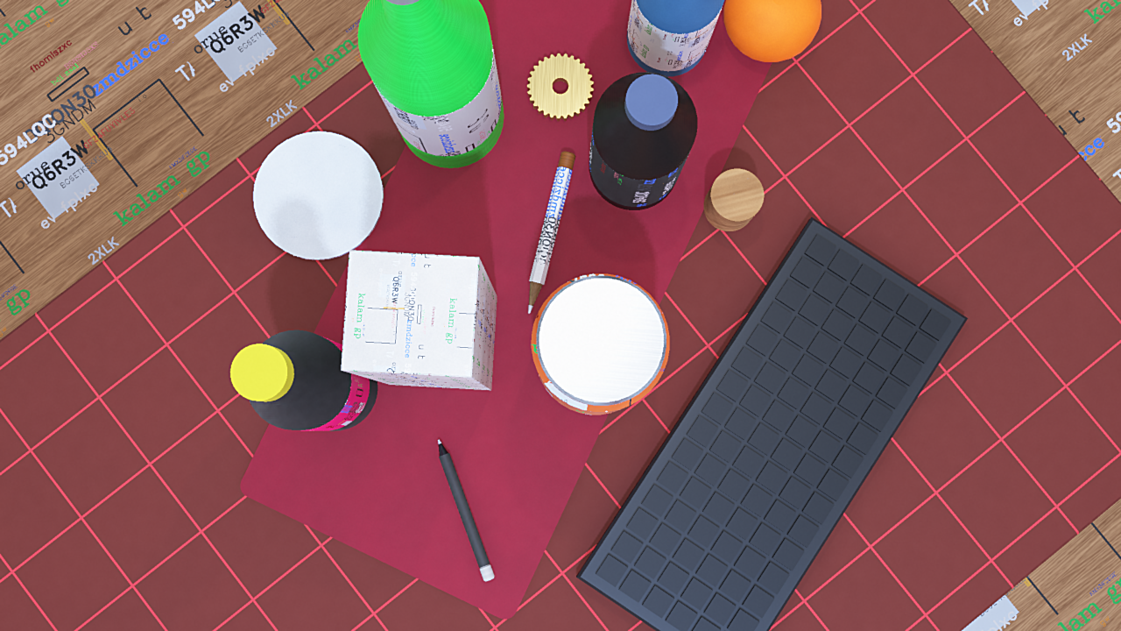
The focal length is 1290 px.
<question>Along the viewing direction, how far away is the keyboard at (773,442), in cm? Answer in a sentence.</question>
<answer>I'd estimate 89.0cm.</answer>
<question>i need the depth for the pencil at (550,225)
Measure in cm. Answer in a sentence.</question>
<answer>I'd estimate 90.9cm.</answer>
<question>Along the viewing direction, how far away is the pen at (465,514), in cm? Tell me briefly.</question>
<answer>Approximately 89.2cm.</answer>
